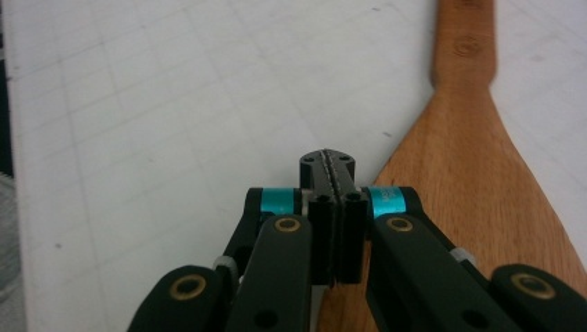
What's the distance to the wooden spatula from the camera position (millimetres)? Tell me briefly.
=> 106 mm from the camera.
